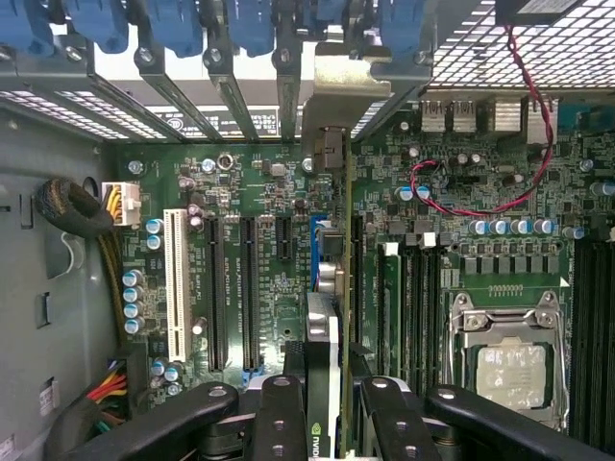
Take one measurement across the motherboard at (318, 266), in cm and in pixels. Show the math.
Real span ≈ 27.4 cm
Edge pixels: (124, 265), (575, 268)
Span in the image = √((575 − 124)² + (268 − 265)²) = 451 px
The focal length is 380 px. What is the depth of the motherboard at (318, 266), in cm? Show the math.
Distance from the camera = focal length × real span / span in the image = 380 × 27.4 / 451 = 23.1 cm
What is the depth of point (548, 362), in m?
0.231
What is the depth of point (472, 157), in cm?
21.3
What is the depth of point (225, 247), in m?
0.222
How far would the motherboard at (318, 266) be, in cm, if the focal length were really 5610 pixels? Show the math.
Distance from the camera = focal length × real span / span in the image = 5610 × 27.4 / 451 = 340.8 cm
